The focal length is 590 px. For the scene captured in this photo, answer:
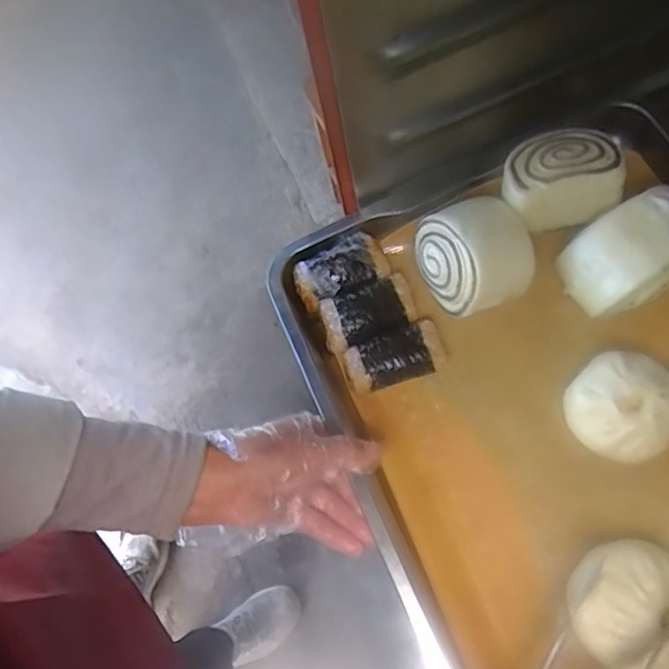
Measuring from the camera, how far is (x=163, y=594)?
44.87 inches

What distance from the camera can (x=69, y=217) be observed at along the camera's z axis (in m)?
1.41

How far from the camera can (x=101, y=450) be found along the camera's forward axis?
37.4cm

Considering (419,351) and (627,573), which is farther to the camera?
(419,351)

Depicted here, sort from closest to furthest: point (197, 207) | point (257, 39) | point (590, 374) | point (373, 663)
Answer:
point (590, 374)
point (373, 663)
point (197, 207)
point (257, 39)

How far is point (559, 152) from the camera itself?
18.30 inches

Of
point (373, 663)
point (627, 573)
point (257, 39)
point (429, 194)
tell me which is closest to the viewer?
point (627, 573)

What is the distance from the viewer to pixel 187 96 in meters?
1.43

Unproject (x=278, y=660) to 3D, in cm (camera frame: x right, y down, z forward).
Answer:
(-10.7, 61.9, 111.2)

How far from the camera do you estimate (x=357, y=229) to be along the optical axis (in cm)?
52.9

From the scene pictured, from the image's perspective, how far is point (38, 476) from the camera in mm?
353

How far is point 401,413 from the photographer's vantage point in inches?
19.93

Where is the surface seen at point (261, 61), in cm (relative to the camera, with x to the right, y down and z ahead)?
(-18.5, -68.9, 147.9)

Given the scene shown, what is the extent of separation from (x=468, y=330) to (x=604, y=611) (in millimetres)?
236

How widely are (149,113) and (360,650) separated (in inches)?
49.09

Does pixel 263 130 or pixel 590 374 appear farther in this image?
pixel 263 130

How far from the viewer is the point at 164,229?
51.71 inches

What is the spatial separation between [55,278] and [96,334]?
0.18 m

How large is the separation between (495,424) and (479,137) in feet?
0.79

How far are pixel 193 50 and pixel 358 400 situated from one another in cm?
129.6

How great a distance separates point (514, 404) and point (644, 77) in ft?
0.92

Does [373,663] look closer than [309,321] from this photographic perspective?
No

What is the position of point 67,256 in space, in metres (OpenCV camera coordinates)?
(-0.626, -0.184, 1.375)
